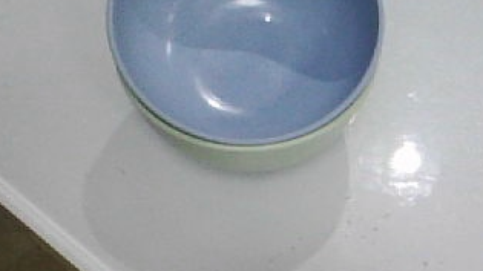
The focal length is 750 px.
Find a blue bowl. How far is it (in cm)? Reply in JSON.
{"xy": [244, 5], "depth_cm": 42.6}
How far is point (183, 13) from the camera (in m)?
0.413
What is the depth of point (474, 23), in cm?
47.4
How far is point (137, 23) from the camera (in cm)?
38.9
